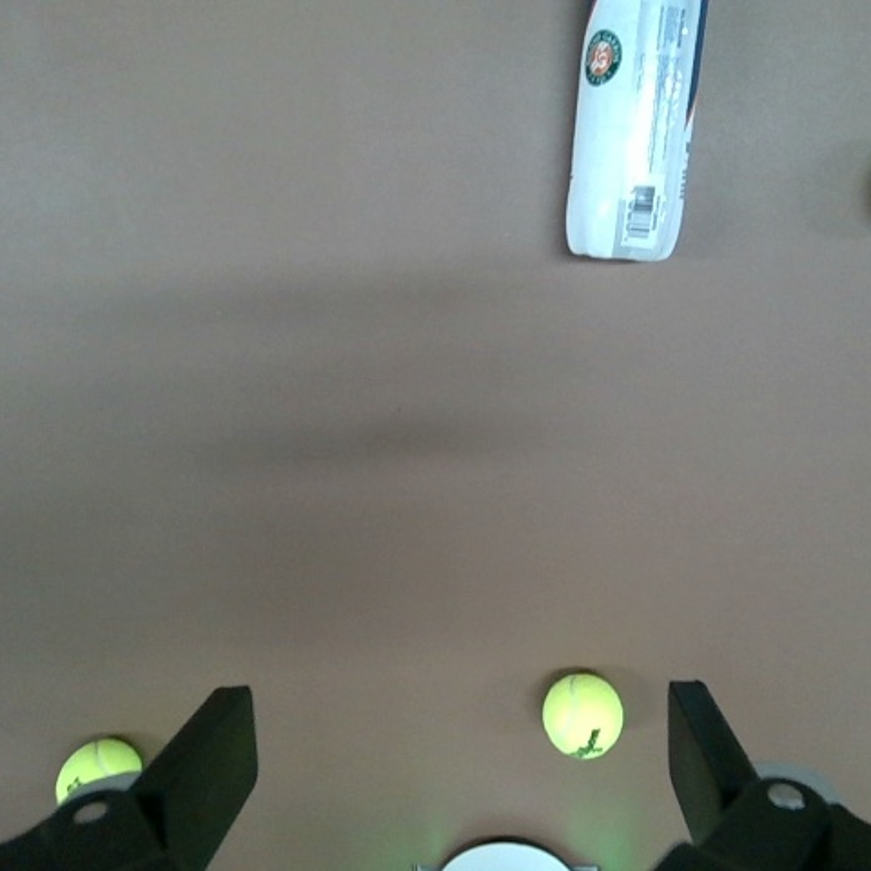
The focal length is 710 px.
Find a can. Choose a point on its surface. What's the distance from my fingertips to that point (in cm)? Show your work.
Where the fingertips would meet: at (462, 693), depth ≈ 16.4 cm
Can: at (636, 137), depth ≈ 41.6 cm
Ahead = object depth − fingertip depth = 41.6 − 16.4 = 25.2 cm
Right of the fingertips ≈ 8.6 cm
Down from the fingertips ≈ -23.9 cm
Total distance = √(ahead² + right² + down²) = √(25.2² + 8.6² + (-23.9)²) = 35.8 cm
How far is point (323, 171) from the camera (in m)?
0.493
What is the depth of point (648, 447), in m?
0.553
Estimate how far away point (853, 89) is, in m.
0.466
